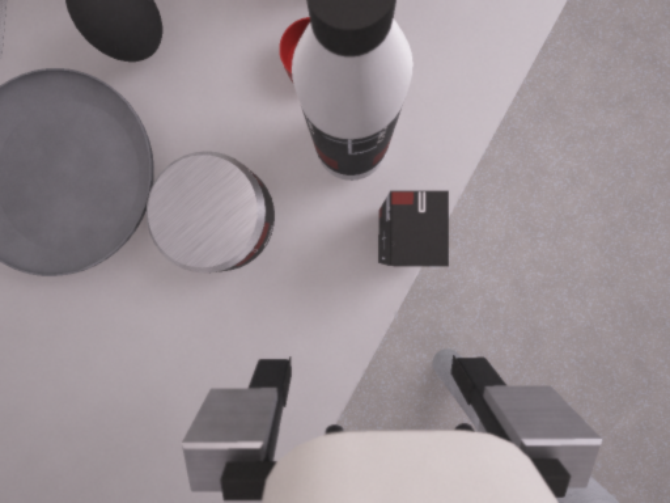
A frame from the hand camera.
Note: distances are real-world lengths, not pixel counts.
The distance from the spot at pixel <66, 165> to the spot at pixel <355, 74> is 10.3 inches.
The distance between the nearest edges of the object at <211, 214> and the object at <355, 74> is 1.8 inches.
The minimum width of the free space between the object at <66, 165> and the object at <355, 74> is 4.9 inches.
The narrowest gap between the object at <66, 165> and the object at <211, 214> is 0.5 inches.
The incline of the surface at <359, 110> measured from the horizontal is 62 degrees.
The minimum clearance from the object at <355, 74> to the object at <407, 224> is 1.1 inches.
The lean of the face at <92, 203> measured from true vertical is 90 degrees.
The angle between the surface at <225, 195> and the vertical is 90 degrees.
